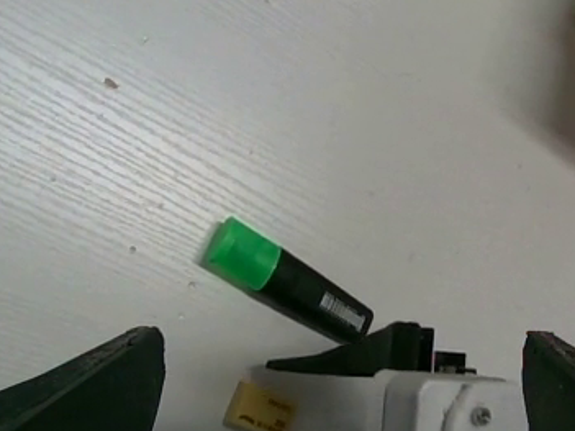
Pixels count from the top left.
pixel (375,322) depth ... 0.386 m.
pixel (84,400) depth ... 0.111 m.
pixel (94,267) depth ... 0.314 m.
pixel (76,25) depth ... 0.322 m.
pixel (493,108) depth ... 0.448 m.
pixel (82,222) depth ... 0.314 m.
